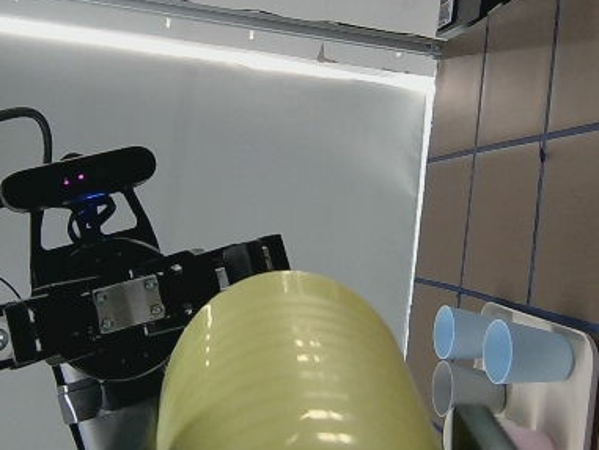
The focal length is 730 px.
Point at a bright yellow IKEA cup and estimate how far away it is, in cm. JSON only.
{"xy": [297, 449], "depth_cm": 11.5}
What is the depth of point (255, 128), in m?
2.139
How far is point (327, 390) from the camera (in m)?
0.131
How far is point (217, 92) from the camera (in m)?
2.129
